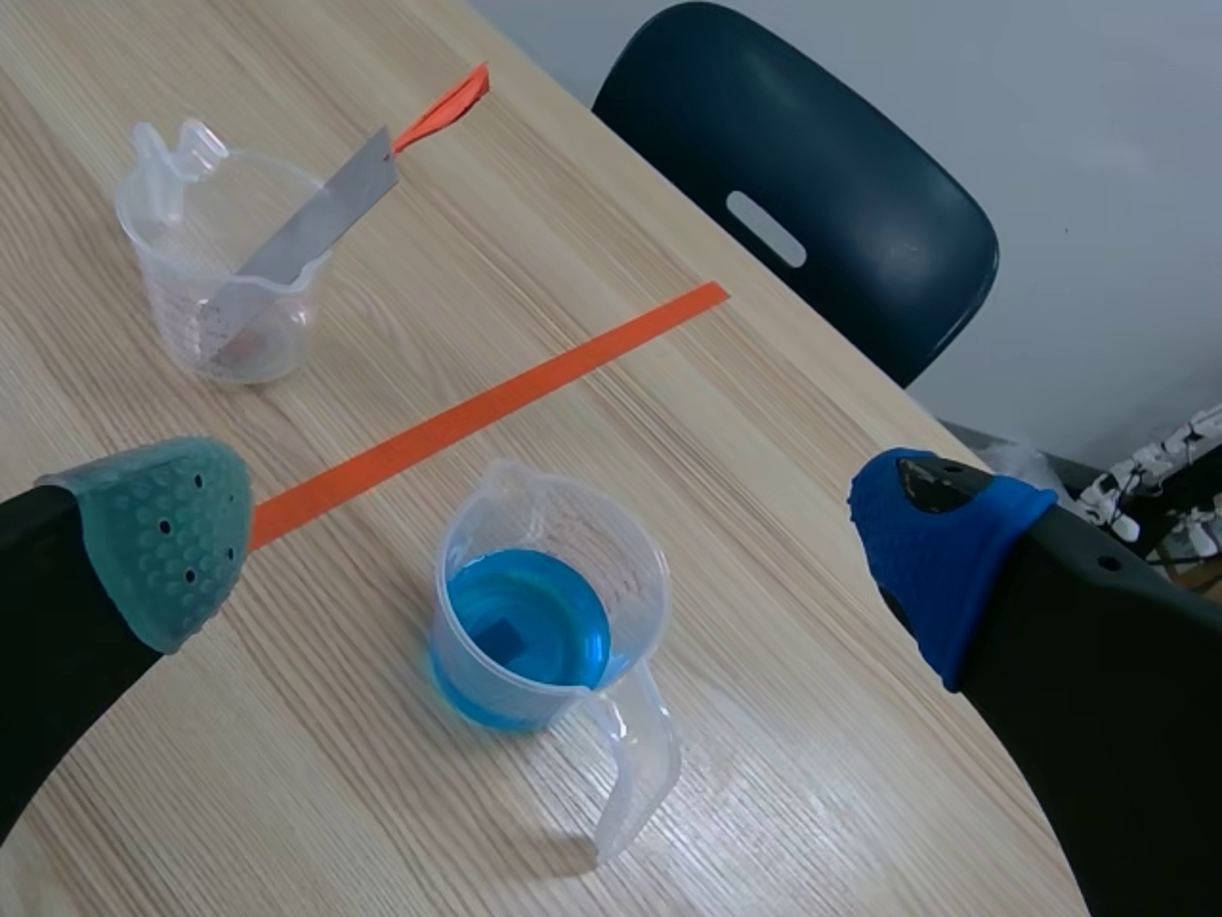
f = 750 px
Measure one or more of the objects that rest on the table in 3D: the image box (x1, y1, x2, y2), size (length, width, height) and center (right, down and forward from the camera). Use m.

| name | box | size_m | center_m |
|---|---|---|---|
| clear plastic measuring cup | [430, 460, 680, 864] | [0.135, 0.089, 0.086] | [-0.033, 0.088, 0.313] |
| clear plastic measuring cup | [115, 120, 330, 384] | [0.112, 0.082, 0.089] | [-0.192, -0.097, 0.377] |

